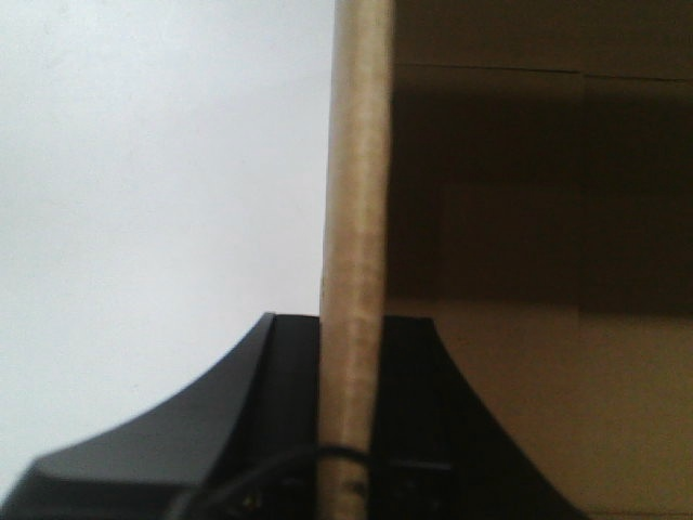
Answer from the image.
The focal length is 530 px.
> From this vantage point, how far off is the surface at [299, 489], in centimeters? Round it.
Around 8 centimeters.
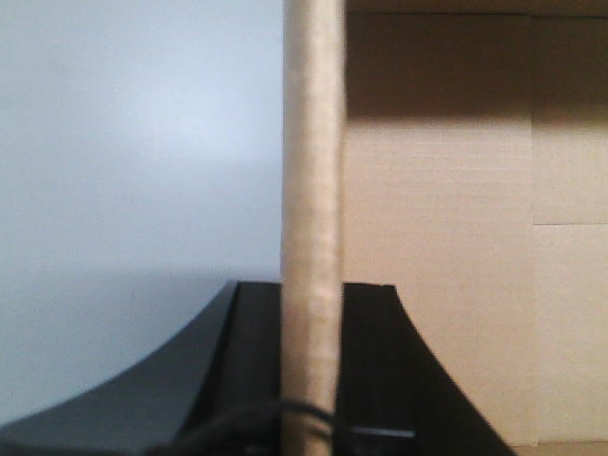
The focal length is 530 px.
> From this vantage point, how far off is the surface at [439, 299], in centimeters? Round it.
Around 32 centimeters.
